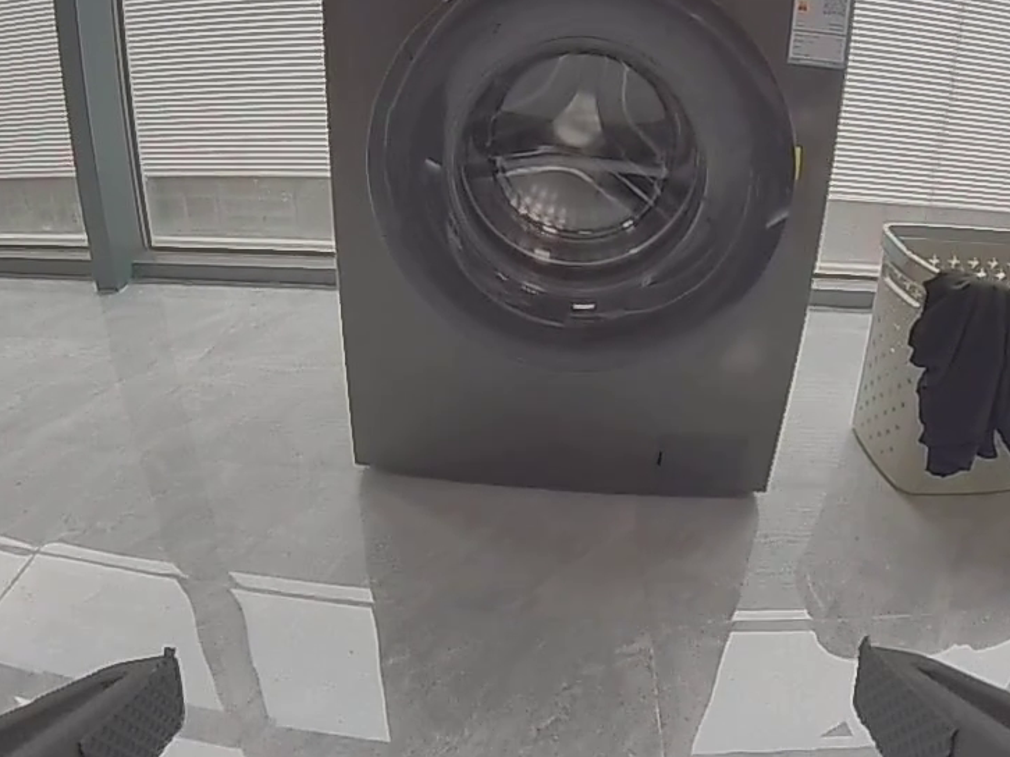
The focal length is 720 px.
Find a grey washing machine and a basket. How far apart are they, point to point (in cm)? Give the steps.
Grey washing machine: pixel (582, 38), depth: about 74.5 cm
Basket: pixel (991, 253), depth: about 105.5 cm
Difference in the image plane: about 75.0 cm
Depth difference = 105.5 - 74.5 = 31.0 cm
Straight-line distance = sqrt(difference in the image plane^2 + depth difference^2) = sqrt(75.0^2 + 31.0^2) = 81.2 cm
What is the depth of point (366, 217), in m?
0.856
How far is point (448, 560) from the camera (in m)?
0.877
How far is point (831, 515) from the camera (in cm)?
94.6
